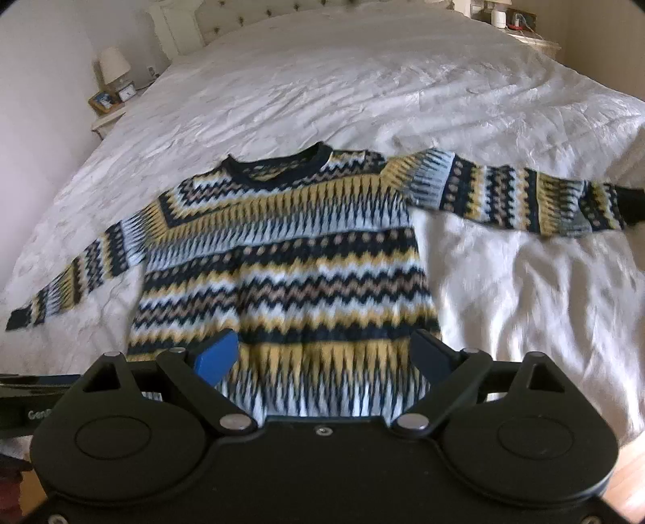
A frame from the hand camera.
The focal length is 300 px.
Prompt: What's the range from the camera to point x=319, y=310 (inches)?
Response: 11.9

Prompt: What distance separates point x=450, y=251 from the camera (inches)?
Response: 12.6

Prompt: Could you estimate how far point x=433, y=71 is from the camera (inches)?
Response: 24.8

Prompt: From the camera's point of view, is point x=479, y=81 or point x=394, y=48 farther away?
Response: point x=394, y=48

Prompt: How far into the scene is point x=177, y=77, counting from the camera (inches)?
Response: 40.1

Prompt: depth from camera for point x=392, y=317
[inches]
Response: 11.3

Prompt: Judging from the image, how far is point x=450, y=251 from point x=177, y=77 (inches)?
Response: 53.2

